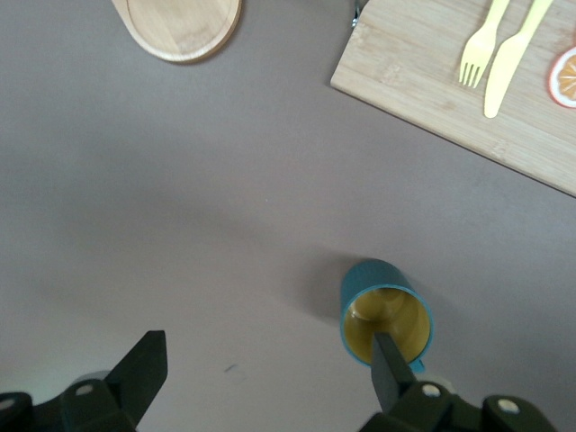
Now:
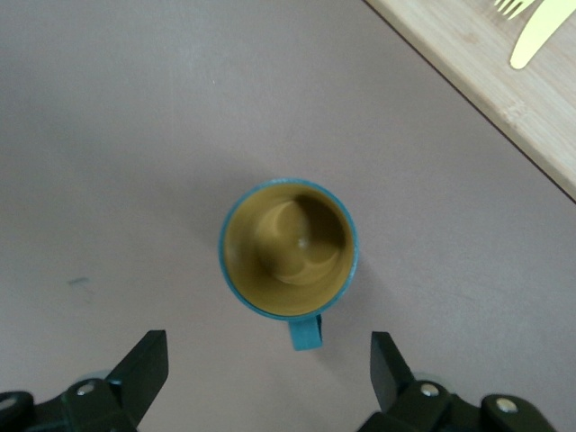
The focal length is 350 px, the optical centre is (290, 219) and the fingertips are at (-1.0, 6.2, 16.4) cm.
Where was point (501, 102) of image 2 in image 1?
[487, 145]
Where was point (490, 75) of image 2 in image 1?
[472, 128]
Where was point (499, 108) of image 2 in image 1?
[487, 151]
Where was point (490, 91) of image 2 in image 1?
[477, 140]
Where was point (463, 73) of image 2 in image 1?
[451, 134]
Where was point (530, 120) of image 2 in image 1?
[513, 151]
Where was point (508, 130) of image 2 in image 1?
[499, 162]
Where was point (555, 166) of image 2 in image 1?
[542, 177]
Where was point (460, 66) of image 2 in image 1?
[448, 129]
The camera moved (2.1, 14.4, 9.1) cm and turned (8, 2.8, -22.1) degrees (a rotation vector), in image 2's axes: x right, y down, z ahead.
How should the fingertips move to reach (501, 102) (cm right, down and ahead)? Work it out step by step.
Same point in image 1: (487, 145)
Lens distortion: small
With the camera's turn undone = (487, 145) rotated by (-8, -2.8, 22.1) degrees = (468, 268)
Parallax in y = 268 − 102 = 166 px
Pixels from centre = 268 − 219 = 49 px
Depth = (focal length × move down − pixels from centre × move ahead) / parallax = (350 × 14.4 − 49 × 9.1) / 166 = (5040 − 445.9) / 166 = 4594.1 / 166 = 27.7 cm
Right of the camera ≈ 16.9 cm
Down from the camera ≈ -9.4 cm
Offset = (right, down, depth) − fingertips = (16.9, -9.4, 27.7) − (-1.0, 6.2, 16.4) = (17.9, -15.6, 11.3) cm
Between the fingers? no
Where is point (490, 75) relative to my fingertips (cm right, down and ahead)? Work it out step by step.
Same point in image 1: (472, 128)
Lens distortion: small
With the camera's turn undone = (472, 128) rotated by (-8, -2.8, 22.1) degrees = (460, 248)
Parallax in y = 248 − 75 = 173 px
Pixels from centre = 248 − 219 = 29 px
Depth = (focal length × move down − pixels from centre × move ahead) / parallax = (350 × 14.4 − 29 × 9.1) / 173 = (5040 − 263.9) / 173 = 4776.1 / 173 = 27.6 cm
Right of the camera ≈ 15.9 cm
Down from the camera ≈ -11.6 cm
Offset = (right, down, depth) − fingertips = (15.9, -11.6, 27.6) − (-1.0, 6.2, 16.4) = (16.9, -17.8, 11.2) cm
Between the fingers? no
